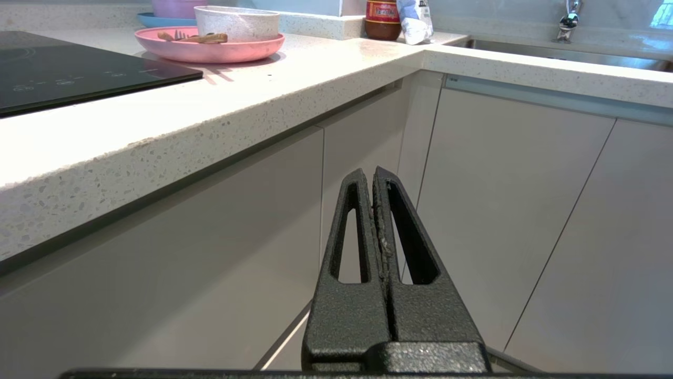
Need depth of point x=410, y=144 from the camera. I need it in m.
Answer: 0.804 metres
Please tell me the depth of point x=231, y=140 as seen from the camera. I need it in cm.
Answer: 31.0 centimetres
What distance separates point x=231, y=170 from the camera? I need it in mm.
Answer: 346 millimetres
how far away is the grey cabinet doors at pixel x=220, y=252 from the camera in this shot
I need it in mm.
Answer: 369 millimetres
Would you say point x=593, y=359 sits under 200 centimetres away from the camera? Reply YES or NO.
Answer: YES
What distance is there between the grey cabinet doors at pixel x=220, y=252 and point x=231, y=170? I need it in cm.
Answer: 9.3 centimetres
